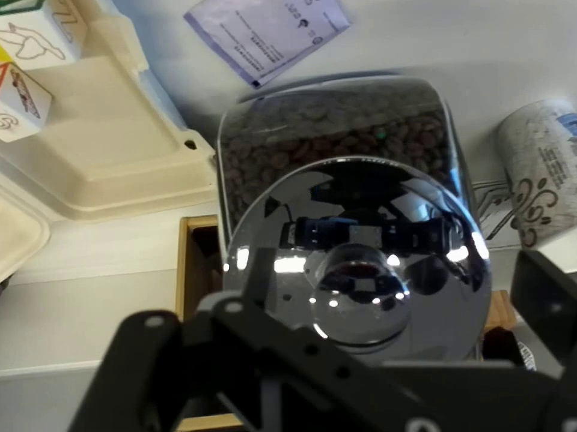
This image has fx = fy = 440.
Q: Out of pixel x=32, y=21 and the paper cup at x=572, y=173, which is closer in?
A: pixel x=32, y=21
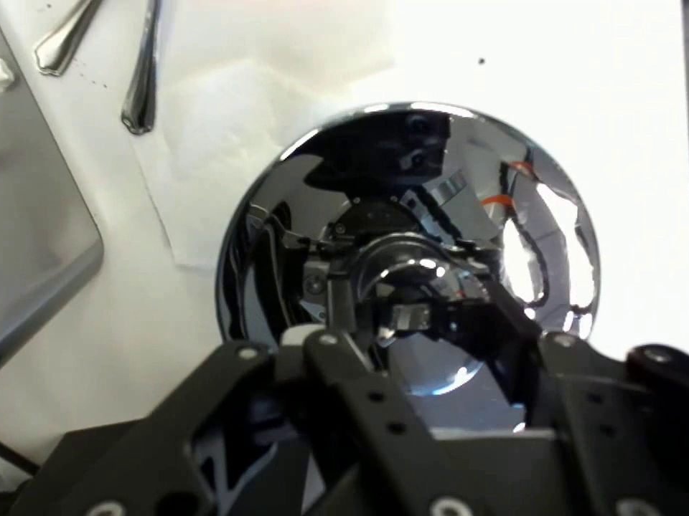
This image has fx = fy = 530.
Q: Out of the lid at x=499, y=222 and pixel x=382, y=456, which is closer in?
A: pixel x=382, y=456
